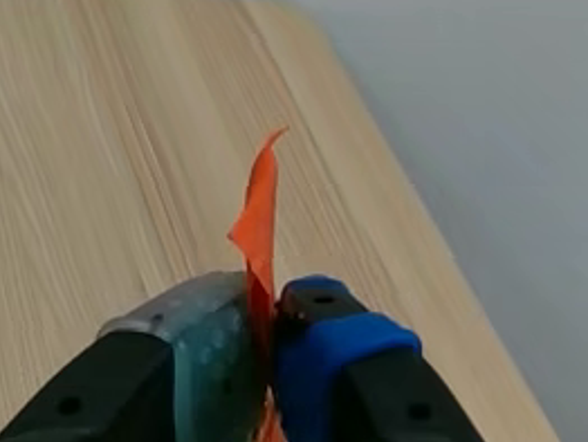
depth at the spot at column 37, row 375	47 cm.
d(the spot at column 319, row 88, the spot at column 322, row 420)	67 cm.
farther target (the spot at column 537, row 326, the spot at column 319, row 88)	The spot at column 537, row 326.
